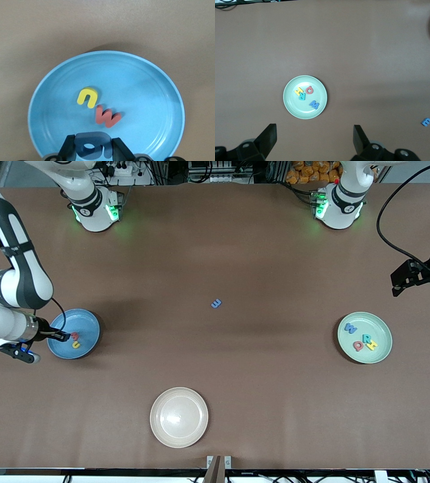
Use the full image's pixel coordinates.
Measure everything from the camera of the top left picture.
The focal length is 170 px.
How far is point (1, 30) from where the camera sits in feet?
0.671

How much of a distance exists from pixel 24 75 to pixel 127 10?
0.152 meters

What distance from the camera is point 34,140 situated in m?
0.224

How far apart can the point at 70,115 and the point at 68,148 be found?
10.6cm

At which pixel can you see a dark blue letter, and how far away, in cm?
[92, 144], 14.3 cm

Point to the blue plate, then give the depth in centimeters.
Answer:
(141, 93), 22.8 centimeters

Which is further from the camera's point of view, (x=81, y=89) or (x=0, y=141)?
(x=0, y=141)

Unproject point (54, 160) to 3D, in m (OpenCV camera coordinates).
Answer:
(-0.035, 0.053, 0.114)

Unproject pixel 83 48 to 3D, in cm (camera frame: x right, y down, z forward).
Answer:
(-2.9, -3.9, 21.3)

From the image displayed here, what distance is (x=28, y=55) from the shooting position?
21.4 cm

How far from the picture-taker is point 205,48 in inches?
8.48

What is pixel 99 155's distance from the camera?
5.80 inches

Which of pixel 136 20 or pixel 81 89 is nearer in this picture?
pixel 136 20

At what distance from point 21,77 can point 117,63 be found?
0.126m

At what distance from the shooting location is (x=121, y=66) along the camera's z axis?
0.215 meters

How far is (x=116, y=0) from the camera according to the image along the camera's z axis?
7.75 inches

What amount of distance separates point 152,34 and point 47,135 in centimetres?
19.2

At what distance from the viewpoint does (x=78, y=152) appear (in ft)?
0.477

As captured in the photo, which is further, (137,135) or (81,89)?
(137,135)
